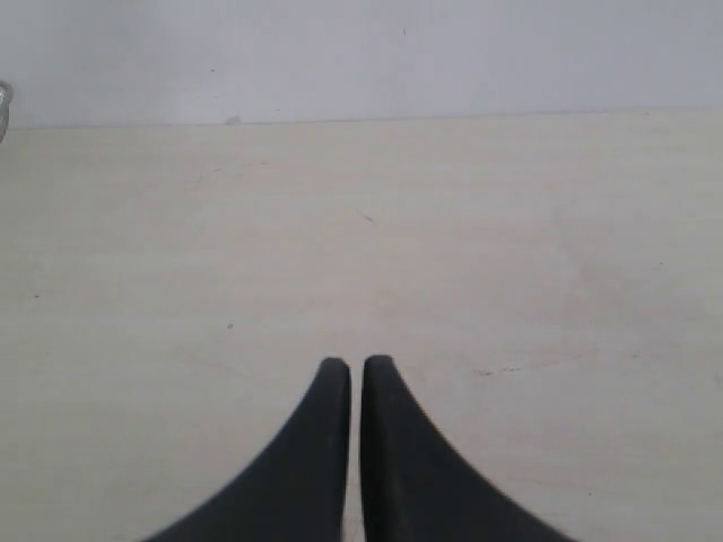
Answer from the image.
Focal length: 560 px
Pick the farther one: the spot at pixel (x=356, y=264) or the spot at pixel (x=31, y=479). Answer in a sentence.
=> From the camera's viewpoint, the farther of the spot at pixel (x=356, y=264) and the spot at pixel (x=31, y=479) is the spot at pixel (x=356, y=264).
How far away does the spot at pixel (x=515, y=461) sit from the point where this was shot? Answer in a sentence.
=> Measured from the camera, the spot at pixel (x=515, y=461) is 290 millimeters away.
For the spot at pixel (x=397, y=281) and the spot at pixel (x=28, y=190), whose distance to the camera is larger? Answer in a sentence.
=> Measured from the camera, the farther of the spot at pixel (x=397, y=281) and the spot at pixel (x=28, y=190) is the spot at pixel (x=28, y=190).
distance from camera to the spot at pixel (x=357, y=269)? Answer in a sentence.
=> Relative to the camera, the spot at pixel (x=357, y=269) sits at a depth of 429 millimeters.
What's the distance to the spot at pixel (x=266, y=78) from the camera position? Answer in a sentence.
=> The camera is separated from the spot at pixel (x=266, y=78) by 643 millimeters.
